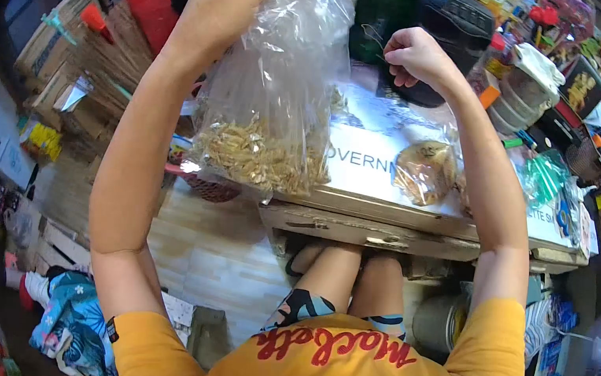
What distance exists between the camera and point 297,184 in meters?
0.236

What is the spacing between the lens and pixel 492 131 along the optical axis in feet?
0.652

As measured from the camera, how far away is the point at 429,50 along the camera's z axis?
216mm

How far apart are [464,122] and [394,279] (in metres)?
0.424

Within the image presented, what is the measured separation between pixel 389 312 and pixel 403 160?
381mm

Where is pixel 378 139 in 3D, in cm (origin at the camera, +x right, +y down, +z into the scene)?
(11.7, -7.5, 34.7)

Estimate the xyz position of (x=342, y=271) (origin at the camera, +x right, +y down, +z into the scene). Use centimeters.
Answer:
(9.6, 19.4, 53.0)

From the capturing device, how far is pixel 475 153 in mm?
221

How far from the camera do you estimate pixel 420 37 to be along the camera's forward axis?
0.724 ft

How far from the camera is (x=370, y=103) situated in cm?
38.2

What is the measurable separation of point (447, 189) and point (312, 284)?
35.9 centimetres

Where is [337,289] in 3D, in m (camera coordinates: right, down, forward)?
(0.084, 0.235, 0.521)

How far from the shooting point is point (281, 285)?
0.987m

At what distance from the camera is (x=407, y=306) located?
0.954 meters

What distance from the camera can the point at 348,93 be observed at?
1.283 feet
